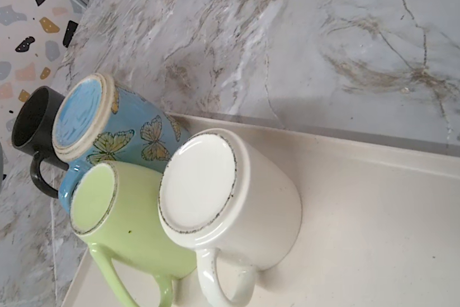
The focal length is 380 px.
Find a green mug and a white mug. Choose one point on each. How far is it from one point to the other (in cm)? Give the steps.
Green mug: at (114, 198), depth: about 27.5 cm
White mug: at (230, 212), depth: about 23.5 cm
Gap in the image plane: about 8.2 cm
Depth gap = 27.5 - 23.5 = 4.0 cm
Distance = sqrt(gap in the image plane^2 + depth gap^2) = sqrt(8.2^2 + 4.0^2) = 9.1 cm
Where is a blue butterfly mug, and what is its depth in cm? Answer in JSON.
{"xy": [107, 123], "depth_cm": 31.3}
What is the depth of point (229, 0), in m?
0.459
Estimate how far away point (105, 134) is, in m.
0.315
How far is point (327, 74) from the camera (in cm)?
32.9
